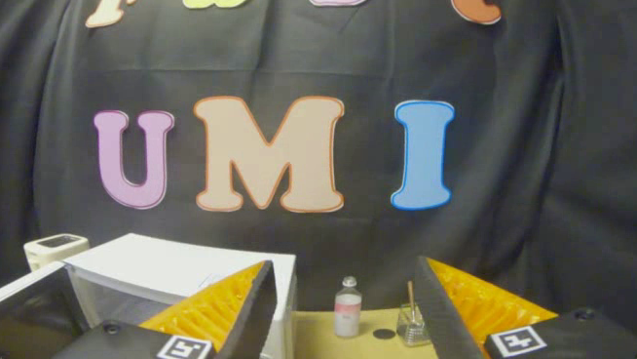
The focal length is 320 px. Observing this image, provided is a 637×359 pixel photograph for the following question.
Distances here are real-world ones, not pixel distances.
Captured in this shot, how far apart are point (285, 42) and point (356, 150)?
354 millimetres

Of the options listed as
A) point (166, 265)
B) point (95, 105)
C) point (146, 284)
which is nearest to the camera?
point (146, 284)

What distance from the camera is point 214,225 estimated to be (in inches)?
29.46

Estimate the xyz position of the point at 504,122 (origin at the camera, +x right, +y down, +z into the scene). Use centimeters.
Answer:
(49.5, -15.6, 70.9)

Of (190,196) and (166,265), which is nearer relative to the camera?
(166,265)

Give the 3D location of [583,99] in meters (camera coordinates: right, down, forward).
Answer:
(0.719, -0.210, 0.584)

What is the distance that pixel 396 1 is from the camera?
0.679 metres

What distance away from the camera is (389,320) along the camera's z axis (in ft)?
2.512

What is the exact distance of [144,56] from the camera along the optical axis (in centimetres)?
69.8

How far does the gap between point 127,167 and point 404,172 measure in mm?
735

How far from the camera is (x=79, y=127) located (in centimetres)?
71.6

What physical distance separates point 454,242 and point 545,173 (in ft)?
1.159

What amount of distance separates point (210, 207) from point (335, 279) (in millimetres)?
381

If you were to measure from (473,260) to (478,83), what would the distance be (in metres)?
0.570

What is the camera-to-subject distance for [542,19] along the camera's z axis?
630 mm

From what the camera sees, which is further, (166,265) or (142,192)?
(142,192)

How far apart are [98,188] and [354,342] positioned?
822mm

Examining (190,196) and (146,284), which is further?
(190,196)

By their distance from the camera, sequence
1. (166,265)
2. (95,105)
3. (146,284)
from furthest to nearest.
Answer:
1. (95,105)
2. (166,265)
3. (146,284)

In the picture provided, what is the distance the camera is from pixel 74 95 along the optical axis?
704 mm

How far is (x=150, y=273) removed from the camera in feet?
1.556

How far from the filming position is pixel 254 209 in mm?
743

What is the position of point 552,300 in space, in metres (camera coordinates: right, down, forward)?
(0.666, 0.449, 0.655)
